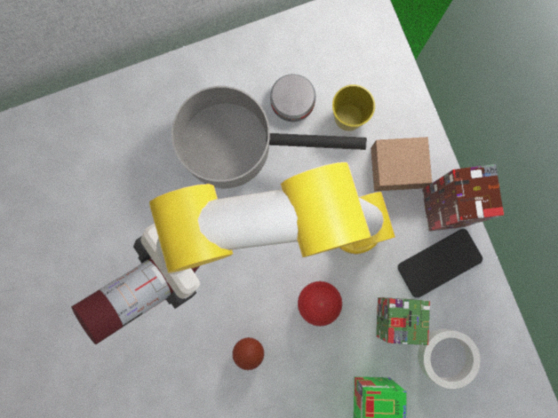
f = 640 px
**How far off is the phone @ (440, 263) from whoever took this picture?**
The phone @ (440, 263) sits about 116.4 centimeters away.

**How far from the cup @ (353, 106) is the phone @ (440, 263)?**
Estimated: 33.4 centimeters.

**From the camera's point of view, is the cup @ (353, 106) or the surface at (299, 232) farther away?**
the cup @ (353, 106)

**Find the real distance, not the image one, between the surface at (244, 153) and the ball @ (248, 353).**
It's about 36.5 centimeters.

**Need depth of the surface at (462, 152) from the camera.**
Roughly 188.0 centimeters.

